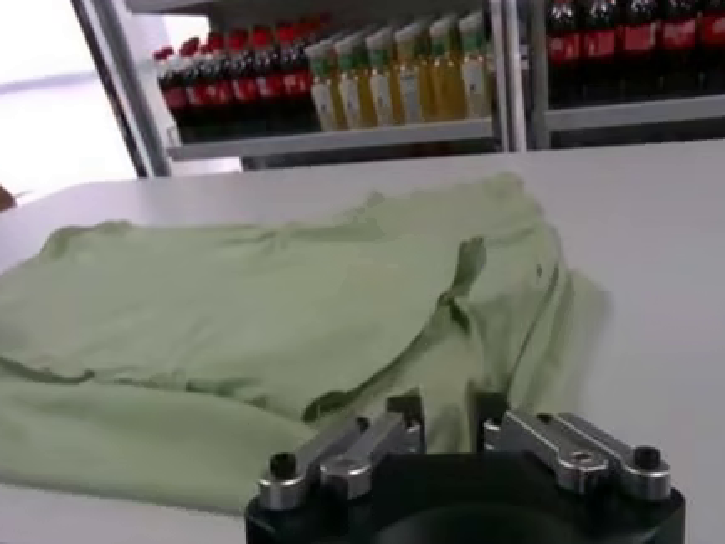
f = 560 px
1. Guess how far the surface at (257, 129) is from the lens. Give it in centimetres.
142.6 cm from the camera.
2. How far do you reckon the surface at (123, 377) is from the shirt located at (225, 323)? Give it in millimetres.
Roughly 75 mm.
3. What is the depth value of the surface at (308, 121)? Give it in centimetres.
137.2 cm, roughly.
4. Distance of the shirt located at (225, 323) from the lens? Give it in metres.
Maybe 0.413 m.
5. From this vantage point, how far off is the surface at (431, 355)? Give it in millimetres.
Somewhere near 321 mm.
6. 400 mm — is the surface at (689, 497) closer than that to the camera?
Yes.
